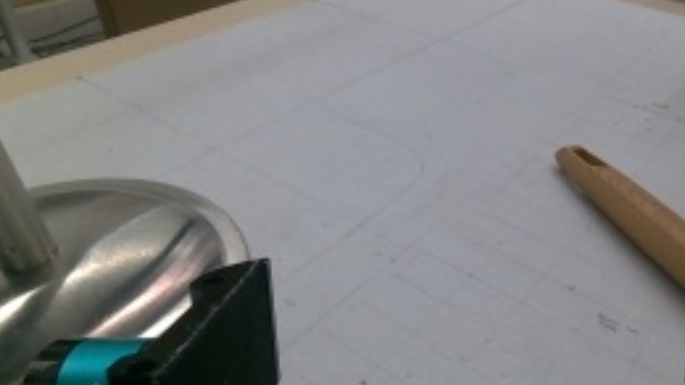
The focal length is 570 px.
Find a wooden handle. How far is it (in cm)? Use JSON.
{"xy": [665, 236], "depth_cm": 23.2}
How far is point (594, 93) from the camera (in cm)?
37.3
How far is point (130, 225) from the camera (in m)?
0.23
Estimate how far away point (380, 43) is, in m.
0.42
